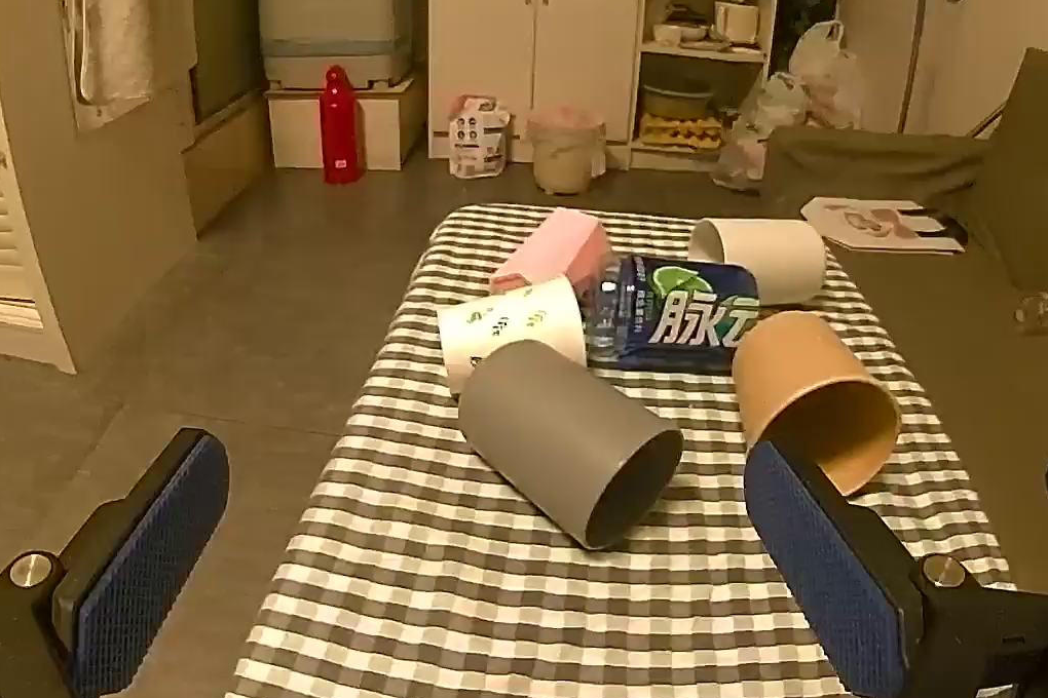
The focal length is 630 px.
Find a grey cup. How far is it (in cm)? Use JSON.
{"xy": [590, 455], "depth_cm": 26.1}
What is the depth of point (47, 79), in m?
0.96
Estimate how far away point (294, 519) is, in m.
0.87
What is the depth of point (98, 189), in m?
1.17
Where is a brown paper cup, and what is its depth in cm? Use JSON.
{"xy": [835, 418], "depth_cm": 32.8}
